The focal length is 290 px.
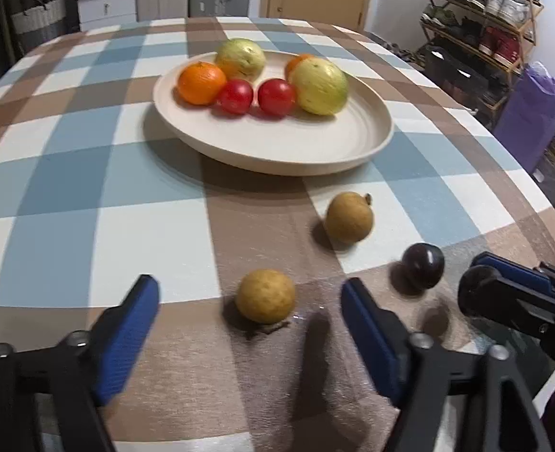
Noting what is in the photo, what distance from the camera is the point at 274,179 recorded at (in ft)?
0.632

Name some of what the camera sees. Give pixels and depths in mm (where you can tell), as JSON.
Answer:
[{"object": "wide cream shallow plate", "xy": [271, 150]}, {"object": "round tan-brown fruit", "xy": [265, 296], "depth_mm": 113}]

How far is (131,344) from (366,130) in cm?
23.5

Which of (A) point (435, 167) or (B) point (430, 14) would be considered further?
(B) point (430, 14)

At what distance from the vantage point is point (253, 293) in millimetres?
114

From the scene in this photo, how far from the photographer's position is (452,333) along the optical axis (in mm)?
139

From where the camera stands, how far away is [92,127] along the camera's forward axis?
20.3 centimetres

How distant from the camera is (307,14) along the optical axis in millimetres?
1952

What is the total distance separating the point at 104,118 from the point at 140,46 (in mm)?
209

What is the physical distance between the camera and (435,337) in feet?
0.447

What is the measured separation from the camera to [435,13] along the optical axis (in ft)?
3.924

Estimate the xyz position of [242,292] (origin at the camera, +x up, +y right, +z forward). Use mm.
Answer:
(-27, -14, 118)

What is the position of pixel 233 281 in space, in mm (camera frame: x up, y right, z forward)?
(-28, -21, 142)

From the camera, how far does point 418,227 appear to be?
186 mm

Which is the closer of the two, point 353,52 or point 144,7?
point 353,52

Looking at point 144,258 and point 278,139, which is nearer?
point 144,258

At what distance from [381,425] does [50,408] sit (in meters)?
0.147

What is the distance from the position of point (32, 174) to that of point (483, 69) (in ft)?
5.948
